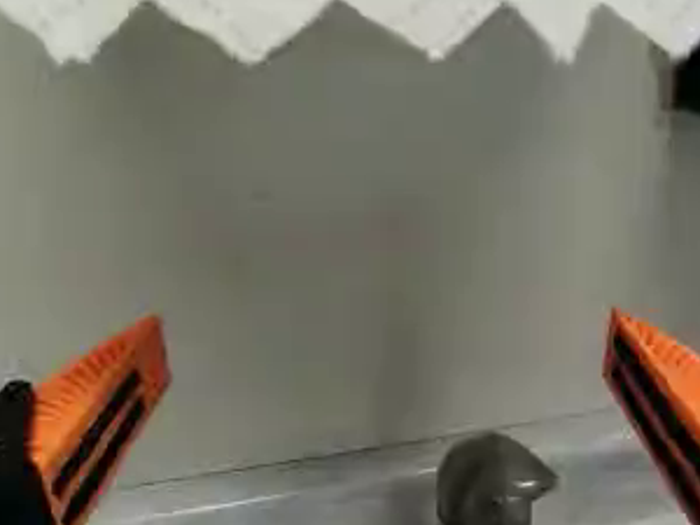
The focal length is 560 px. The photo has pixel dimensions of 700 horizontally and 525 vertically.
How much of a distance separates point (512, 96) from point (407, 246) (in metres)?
0.107

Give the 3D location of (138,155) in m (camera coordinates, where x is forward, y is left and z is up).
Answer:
(0.291, 0.109, 0.056)

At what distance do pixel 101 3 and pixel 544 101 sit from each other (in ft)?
0.917

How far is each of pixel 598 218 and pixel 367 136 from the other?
163 mm

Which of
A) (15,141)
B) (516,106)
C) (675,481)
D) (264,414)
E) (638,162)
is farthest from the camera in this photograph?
(264,414)

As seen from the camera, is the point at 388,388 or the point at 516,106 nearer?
the point at 516,106

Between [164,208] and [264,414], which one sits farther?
[264,414]

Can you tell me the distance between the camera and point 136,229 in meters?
0.313

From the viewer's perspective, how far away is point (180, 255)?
0.324m

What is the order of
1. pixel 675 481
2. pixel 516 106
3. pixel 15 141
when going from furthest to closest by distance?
pixel 516 106 → pixel 15 141 → pixel 675 481

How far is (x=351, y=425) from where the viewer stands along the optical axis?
409mm

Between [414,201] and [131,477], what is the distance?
266 millimetres

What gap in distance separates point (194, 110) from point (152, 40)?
0.126 ft

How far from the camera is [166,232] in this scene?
1.036 feet

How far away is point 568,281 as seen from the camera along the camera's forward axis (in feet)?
1.223

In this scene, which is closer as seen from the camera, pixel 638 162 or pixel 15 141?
pixel 15 141

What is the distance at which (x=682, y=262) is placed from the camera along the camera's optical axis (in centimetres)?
37.9

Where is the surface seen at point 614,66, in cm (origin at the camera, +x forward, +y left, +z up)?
(30.1, -15.1, 11.2)

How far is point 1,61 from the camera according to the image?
260 mm

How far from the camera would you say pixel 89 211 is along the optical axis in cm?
30.4

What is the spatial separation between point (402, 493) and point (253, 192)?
0.244m

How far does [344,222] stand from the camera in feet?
1.075

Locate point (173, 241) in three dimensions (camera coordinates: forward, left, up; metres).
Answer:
(0.319, 0.098, 0.013)
